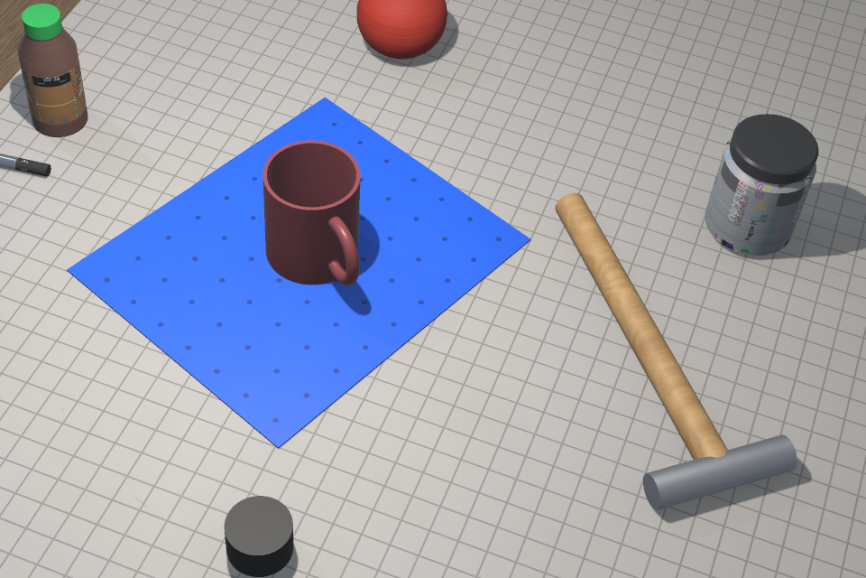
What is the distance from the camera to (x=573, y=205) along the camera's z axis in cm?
117.0

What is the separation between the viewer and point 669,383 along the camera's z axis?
1060mm

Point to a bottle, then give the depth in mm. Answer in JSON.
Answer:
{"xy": [51, 73], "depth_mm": 1164}

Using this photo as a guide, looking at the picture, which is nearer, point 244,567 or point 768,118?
point 244,567

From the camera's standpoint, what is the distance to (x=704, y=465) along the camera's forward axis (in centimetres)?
101.1

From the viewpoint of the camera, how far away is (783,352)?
1.116m

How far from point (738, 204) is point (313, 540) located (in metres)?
0.435

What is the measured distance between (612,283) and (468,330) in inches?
4.71

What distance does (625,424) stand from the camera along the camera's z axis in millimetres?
1062

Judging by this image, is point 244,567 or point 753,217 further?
point 753,217

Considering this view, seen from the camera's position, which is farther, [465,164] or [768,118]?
[465,164]

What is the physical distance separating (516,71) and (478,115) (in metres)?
0.070

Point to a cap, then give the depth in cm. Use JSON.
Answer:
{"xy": [259, 536], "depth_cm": 94.9}

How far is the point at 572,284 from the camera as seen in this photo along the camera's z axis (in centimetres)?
114.8

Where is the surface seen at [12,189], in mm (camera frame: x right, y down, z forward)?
(-347, -82, 1176)

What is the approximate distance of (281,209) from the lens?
1.071m

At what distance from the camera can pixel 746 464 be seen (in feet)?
3.333

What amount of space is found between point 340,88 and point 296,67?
48mm

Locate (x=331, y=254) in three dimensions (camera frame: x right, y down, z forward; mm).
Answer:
(-79, -27, 1106)
